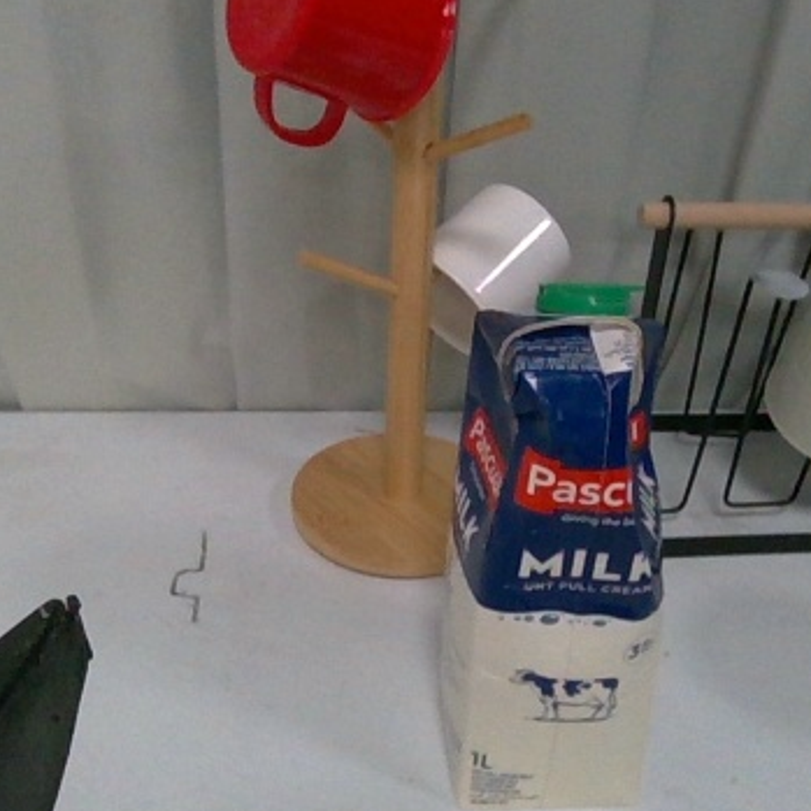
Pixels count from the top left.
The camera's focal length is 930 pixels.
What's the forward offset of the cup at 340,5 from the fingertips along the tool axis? 11.4 in
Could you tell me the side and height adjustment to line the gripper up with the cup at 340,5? 0.6 in to the left, 1.2 in up
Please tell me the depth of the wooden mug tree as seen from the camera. 20.4 in
